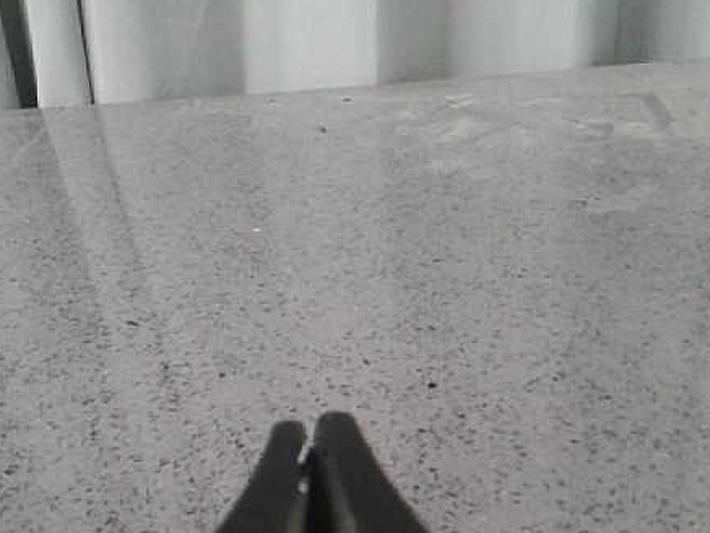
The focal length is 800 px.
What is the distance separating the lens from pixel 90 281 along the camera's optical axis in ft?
1.168

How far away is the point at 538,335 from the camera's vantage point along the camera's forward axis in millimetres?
301

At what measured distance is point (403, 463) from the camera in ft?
0.788

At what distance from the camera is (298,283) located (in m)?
0.346

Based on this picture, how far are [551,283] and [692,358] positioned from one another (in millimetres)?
68

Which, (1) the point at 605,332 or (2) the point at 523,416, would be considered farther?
(1) the point at 605,332

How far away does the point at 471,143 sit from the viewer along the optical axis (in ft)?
1.661

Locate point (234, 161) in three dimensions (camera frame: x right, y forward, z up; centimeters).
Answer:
(-7.5, 49.7, 6.6)

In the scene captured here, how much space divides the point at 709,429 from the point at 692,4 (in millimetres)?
503

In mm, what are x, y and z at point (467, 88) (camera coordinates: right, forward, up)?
(86, 622, 137)

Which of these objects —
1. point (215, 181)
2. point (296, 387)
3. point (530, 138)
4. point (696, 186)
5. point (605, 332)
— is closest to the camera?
point (296, 387)

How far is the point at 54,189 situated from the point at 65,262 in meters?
0.109

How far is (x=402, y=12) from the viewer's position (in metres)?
0.640

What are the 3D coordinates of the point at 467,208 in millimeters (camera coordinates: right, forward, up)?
(57, 413, 30)

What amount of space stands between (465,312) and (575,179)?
157mm

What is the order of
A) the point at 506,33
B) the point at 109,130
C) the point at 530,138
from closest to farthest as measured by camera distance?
the point at 530,138 < the point at 109,130 < the point at 506,33

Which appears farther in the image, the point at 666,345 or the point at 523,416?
the point at 666,345

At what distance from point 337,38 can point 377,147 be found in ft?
0.567

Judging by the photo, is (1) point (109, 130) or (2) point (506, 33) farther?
(2) point (506, 33)

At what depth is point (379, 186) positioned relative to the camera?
0.448 m

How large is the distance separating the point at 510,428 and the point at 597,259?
4.99 inches

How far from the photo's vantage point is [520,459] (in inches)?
9.47

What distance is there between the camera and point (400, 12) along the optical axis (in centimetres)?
63.9
